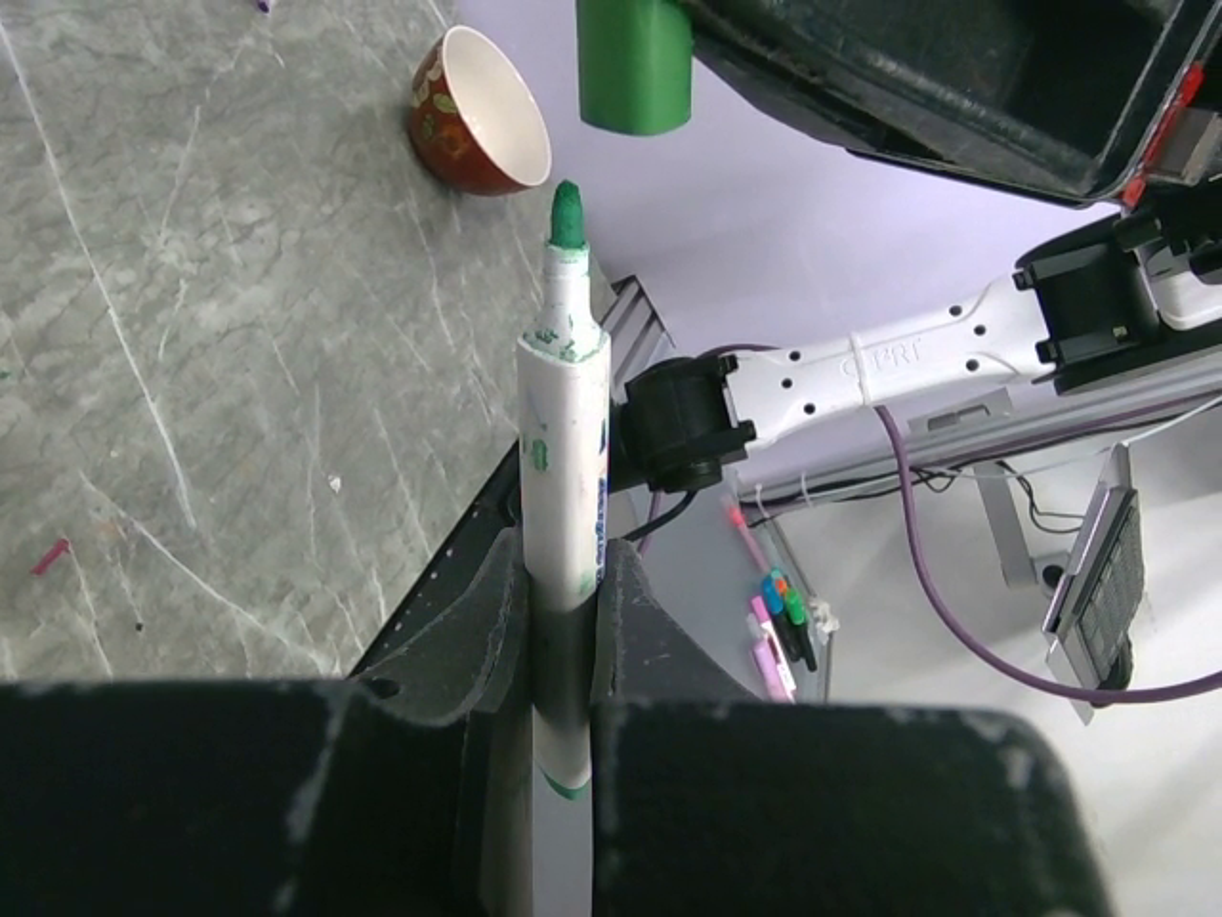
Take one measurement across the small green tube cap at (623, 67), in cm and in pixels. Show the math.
Physical span ≈ 1.2 cm
Edge pixels: (579, 67), (692, 67)
Span in the image = 692 − 579 = 113 px
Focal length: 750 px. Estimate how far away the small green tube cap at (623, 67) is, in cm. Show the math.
Distance from the camera = focal length × physical span ÷ span in the image = 750 × 1.2 ÷ 113 = 8.0 cm
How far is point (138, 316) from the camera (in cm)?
32.8
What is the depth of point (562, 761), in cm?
12.3
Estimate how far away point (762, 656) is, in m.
0.786
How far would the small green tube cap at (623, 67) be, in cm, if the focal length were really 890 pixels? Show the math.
Distance from the camera = focal length × physical span ÷ span in the image = 890 × 1.2 ÷ 113 = 9.5 cm
